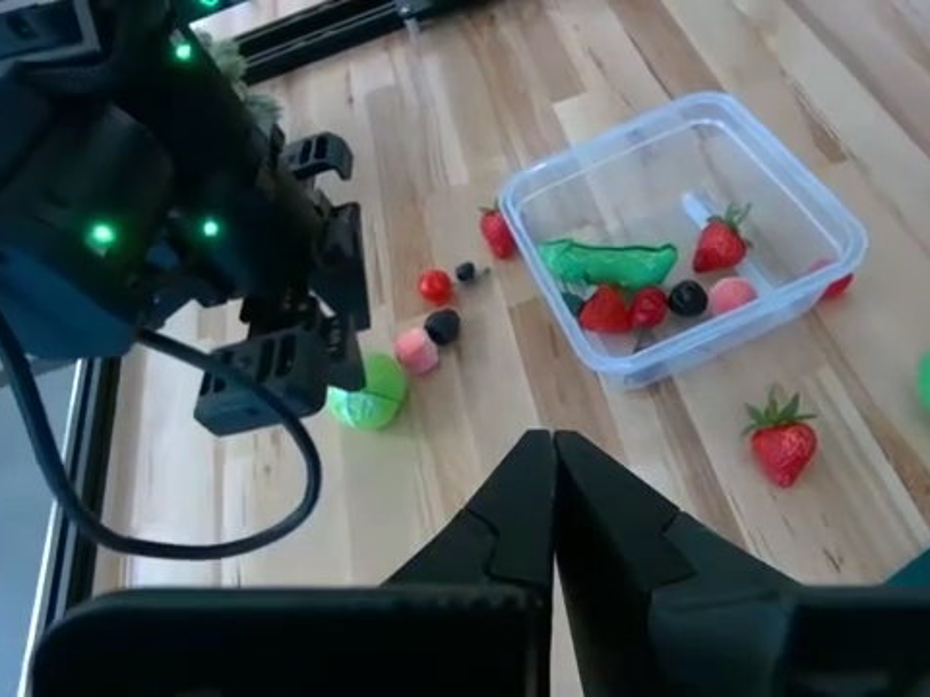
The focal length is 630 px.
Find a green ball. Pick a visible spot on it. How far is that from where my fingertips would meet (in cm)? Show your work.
Where the fingertips would meet: at (563, 464), depth ≈ 11.0 cm
Green ball: at (365, 409), depth ≈ 40.6 cm
Ahead = object depth - fingertip depth = 40.6 - 11.0 = 29.6 cm
Right of the fingertips ≈ -10.0 cm
Down from the fingertips ≈ 1.6 cm
Total distance = sqrt(ahead^2 + right^2 + down^2) = sqrt(29.6^2 + (-10.0)^2 + 1.6^2) = 31.3 cm
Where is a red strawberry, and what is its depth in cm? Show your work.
Position in the image: (493, 225)
Edge pixels: (483, 207), (508, 256)
Size in the image = sqrt((508 - 483)^2 + (256 - 207)^2) = 55 px
True size ≈ 4.1 cm
Depth = focal length * true size / size in the image = 630 * 4.1 / 55 = 47.0 cm
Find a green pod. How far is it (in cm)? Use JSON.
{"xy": [630, 268], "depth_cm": 41.3}
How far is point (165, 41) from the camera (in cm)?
18.6
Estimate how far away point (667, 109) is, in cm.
39.9
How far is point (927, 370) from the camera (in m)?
0.32
